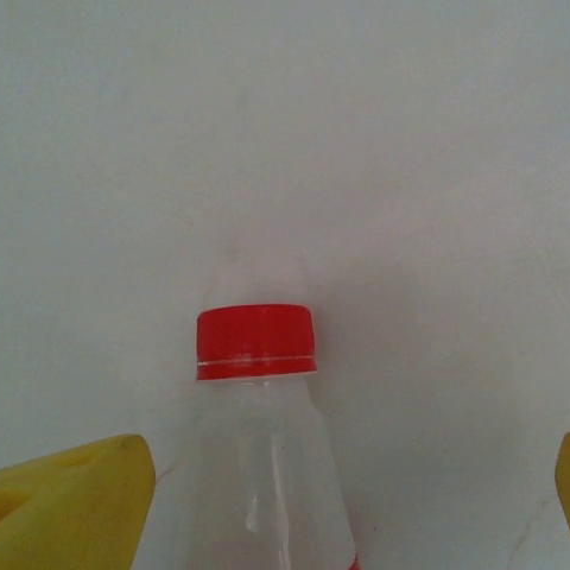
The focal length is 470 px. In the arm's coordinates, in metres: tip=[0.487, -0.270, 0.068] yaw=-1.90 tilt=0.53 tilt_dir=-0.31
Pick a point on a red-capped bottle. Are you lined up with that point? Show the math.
Red-capped bottle: pixel (263, 451)
Going straight down, the gripper lands at: (355, 415)
Gap right in the picture ≈ -0.023 m
Gap up in the picture ≈ -0.005 m
Picture right, in the arm's axes = (cos(yaw), sin(yaw)) = (cos(-1.90), sin(-1.90)) = (-0.323, -0.946)
Picture up, in the arm's axes = (-sin(yaw), cos(yaw)) = (0.946, -0.323)
Move = gap right * picture right + gap up * picture up = -0.023 * (-0.323, -0.946) + (-0.005) * (0.946, -0.323) = (0.003, 0.023) m
Goal = tip + move = (0.487, -0.270) + (0.003, 0.023) = (0.490, -0.247) m
Distance to move = sqrt(0.003^2 + 0.023^2) = 0.023 m
Lined up (within 0.02 m)? 0.023 >= 0.02, so no
